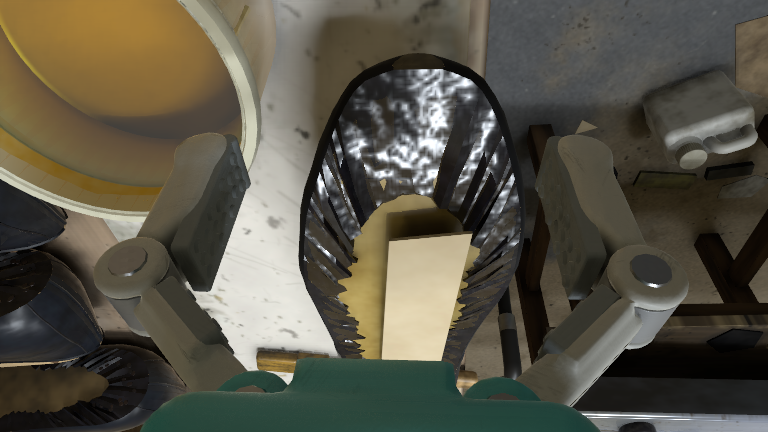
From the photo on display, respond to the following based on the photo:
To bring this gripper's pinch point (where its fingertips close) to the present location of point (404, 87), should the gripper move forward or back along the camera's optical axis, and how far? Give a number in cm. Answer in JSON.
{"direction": "forward", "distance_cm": 2.6}

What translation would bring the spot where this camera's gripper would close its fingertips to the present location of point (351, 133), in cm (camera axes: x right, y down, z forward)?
(-1.2, -1.2, 3.5)

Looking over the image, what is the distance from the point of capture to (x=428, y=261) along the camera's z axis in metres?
0.176

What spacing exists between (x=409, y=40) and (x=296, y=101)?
0.061 m

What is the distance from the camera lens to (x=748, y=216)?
1004mm

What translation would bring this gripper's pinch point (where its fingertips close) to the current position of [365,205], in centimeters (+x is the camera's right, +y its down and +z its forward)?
(-0.8, 1.0, 5.0)

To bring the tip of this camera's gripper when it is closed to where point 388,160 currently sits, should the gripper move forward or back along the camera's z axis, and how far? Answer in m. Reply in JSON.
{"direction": "forward", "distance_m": 0.041}

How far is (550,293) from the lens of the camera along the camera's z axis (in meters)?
1.213

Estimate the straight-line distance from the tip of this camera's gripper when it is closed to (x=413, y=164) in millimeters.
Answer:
42

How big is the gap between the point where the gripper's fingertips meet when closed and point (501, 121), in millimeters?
50

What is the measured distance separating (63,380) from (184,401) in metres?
0.408

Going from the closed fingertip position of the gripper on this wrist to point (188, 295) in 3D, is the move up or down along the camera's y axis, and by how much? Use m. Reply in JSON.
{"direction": "down", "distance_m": 0.028}

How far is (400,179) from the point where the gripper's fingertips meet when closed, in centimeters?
4.5

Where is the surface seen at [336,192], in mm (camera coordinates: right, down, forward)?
(-16, -8, 168)

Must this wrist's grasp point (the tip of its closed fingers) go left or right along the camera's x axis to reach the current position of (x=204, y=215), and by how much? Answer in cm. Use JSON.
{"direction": "left", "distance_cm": 3.7}

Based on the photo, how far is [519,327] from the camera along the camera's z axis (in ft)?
4.347

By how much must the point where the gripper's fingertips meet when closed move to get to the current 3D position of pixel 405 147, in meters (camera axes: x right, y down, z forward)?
(0.005, -0.008, 0.037)

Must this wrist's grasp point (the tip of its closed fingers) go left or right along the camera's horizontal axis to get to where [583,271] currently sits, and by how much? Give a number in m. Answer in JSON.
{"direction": "right", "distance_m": 0.035}

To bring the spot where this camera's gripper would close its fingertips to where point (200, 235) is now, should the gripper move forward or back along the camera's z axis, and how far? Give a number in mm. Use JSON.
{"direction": "back", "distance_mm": 21}

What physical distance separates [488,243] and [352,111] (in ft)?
0.230
